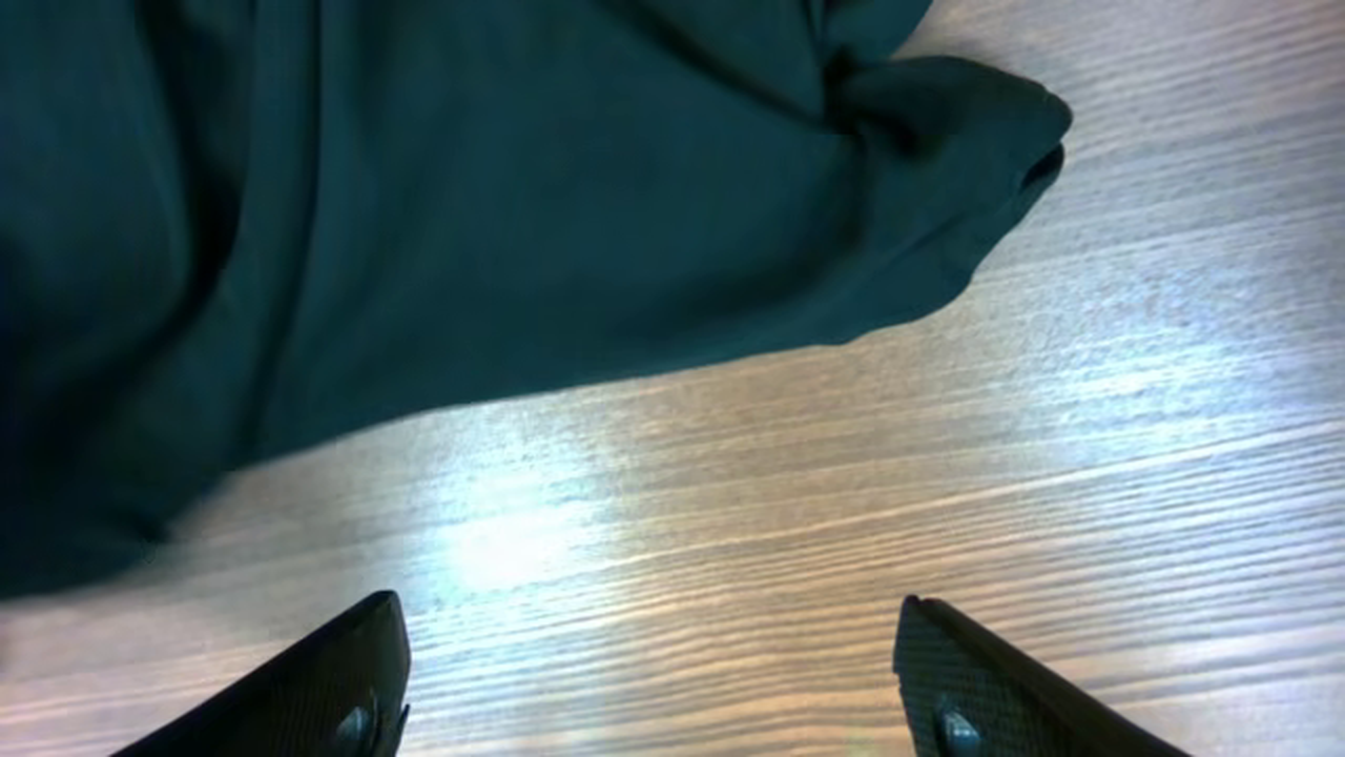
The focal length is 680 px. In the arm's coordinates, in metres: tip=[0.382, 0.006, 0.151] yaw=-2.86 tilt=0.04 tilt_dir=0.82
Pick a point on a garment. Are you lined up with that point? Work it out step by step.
Garment: pixel (375, 209)
Going straight down, the gripper lands at: (683, 279)
Gap right in the image ≈ -0.107 m
Gap up in the image ≈ 0.024 m
Image right, in the arm's axes = (cos(yaw), sin(yaw)) = (cos(-2.86), sin(-2.86)) = (-0.961, -0.278)
Image up, in the arm's axes = (-sin(yaw), cos(yaw)) = (0.278, -0.961)
Move = gap right × image right + gap up × image up = -0.107 × (-0.961, -0.278) + 0.024 × (0.278, -0.961) = (0.109, 0.007) m
Goal = tip + move = (0.382, 0.006) + (0.109, 0.007) = (0.491, 0.013) m
Length of the move = √(0.109² + 0.007²) = 0.109 m
Lined up (within 0.02 m)? 0.109 ≥ 0.02, so no
